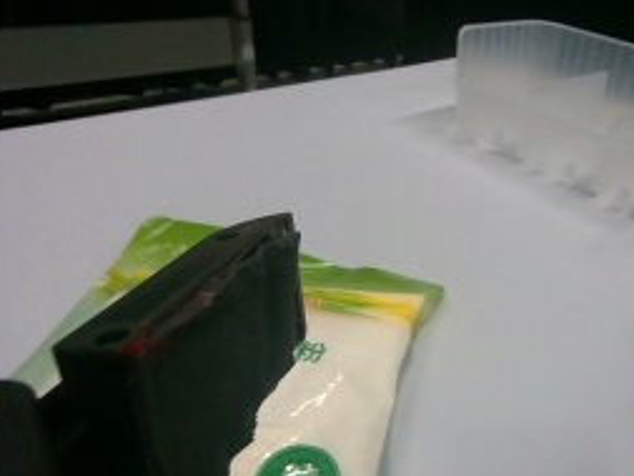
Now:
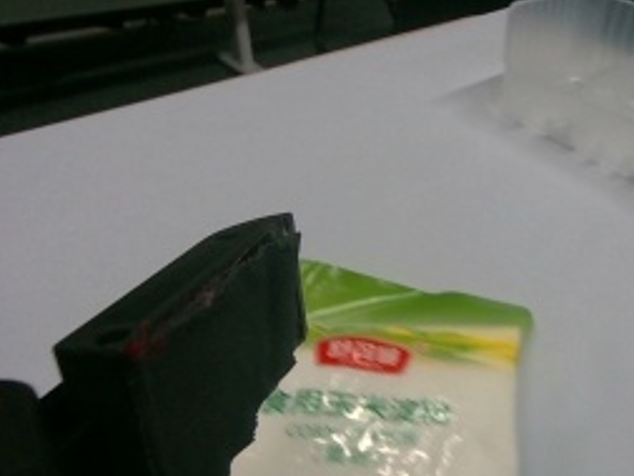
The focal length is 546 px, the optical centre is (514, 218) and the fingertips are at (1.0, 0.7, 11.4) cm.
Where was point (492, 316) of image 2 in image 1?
[400, 286]
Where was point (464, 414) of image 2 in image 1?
[343, 356]
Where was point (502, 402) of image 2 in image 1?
[386, 350]
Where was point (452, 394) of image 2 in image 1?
[334, 339]
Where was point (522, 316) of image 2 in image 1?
[432, 289]
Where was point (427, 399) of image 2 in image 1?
[307, 340]
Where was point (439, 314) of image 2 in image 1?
[346, 281]
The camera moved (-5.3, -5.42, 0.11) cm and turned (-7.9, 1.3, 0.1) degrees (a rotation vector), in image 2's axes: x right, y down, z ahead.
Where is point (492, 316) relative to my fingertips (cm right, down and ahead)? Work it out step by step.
Same point in image 1: (400, 286)
Lens distortion: small
Corrected for the turn = (400, 286) rotated by (7.9, -1.3, -0.1) degrees = (388, 211)
Disparity in y = 211 − 316 = -105 px
Pixels from centre = 211 − 218 = -7 px
Depth = (focal length × move down − pixels from centre × move ahead) ÷ disparity = (546 × (-5.42) − (-7) × 0.11) ÷ (-105) = (-2959.32 − (-0.77)) ÷ (-105) = -2958.55 ÷ (-105) = 28.2 cm
Right of the camera = (x − centre x) × depth ÷ focal length = (492 − 514) × 28.2 ÷ 546 = -1.1 cm
Down from the camera = (y − centre y) × depth ÷ focal length = (316 − 218) × 28.2 ÷ 546 = 5.1 cm
Offset = (right, down, depth) − fingertips = (-1.1, 5.1, 28.2) − (1.0, 0.7, 11.4) = (-2.1, 4.4, 16.8) cm
Would the fingertips close on that exact spot? no
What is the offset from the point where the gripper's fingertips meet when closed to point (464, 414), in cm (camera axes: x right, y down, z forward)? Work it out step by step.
Same point in image 1: (343, 356)
Lens distortion: small
Corrected for the turn = (343, 356) rotated by (7.9, -1.3, -0.1) degrees = (334, 279)
Disparity in y = 279 − 414 = -135 px
Pixels from centre = 279 − 218 = 61 px
Depth = (focal length × move down − pixels from centre × move ahead) ÷ disparity = (546 × (-5.42) − 61 × 0.11) ÷ (-135) = (-2959.32 − 6.71) ÷ (-135) = -2966.03 ÷ (-135) = 22.0 cm
Right of the camera = (x − centre x) × depth ÷ focal length = (464 − 514) × 22.0 ÷ 546 = -2.0 cm
Down from the camera = (y − centre y) × depth ÷ focal length = (414 − 218) × 22.0 ÷ 546 = 7.9 cm
Offset = (right, down, depth) − fingertips = (-2.0, 7.9, 22.0) − (1.0, 0.7, 11.4) = (-3.0, 7.2, 10.6) cm
Would the fingertips close on that exact spot? no
